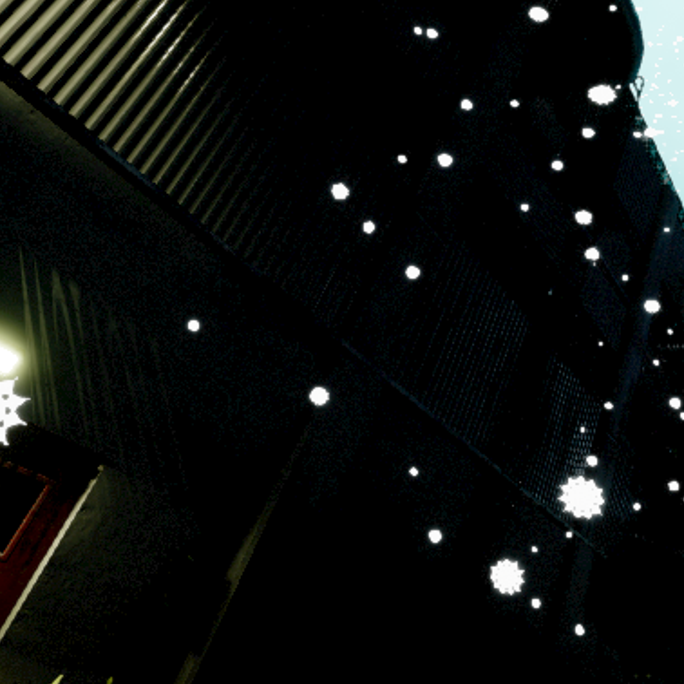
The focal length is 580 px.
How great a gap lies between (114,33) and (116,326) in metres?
3.01

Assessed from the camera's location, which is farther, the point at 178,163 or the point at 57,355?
the point at 178,163

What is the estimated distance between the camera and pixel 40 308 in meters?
5.55

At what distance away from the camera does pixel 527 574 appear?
1162 centimetres

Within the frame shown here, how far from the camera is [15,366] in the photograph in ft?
17.4

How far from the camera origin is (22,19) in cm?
526

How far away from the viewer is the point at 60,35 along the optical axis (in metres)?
5.48

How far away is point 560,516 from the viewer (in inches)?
489

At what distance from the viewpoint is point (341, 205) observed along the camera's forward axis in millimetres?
7945

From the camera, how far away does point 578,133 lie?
12439mm

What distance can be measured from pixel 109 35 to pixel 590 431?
12.2 m

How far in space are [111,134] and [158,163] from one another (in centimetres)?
54

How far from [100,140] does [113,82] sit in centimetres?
77

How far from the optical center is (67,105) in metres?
5.57

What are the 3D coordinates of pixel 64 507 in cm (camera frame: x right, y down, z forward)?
(-272, 159, 593)

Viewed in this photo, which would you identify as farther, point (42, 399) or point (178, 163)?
point (178, 163)

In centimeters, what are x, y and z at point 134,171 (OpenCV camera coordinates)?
(-207, -175, 577)

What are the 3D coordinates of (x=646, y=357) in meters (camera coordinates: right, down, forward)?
(8.22, 0.34, 15.37)

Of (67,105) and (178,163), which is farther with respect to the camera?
(178,163)

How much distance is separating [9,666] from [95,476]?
1739 mm

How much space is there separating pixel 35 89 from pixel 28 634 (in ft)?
16.4
